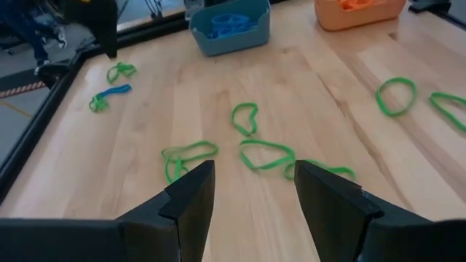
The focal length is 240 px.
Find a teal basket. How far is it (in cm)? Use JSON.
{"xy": [214, 44], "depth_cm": 44.2}
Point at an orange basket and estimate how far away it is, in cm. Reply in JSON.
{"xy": [342, 14], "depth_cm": 39.9}
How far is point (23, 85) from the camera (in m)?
2.637
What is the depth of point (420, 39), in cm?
36.3
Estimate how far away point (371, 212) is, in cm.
6.2
